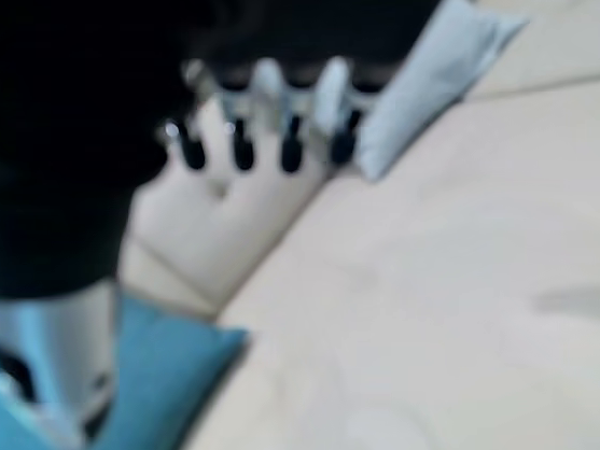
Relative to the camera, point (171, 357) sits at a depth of 47.2 cm.
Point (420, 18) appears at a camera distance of 7.0 cm.
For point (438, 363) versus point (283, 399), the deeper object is point (283, 399).
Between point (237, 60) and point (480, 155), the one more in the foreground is point (237, 60).
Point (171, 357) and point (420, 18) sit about 50.7 cm from each other.
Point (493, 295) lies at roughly 29.8 cm from the camera.
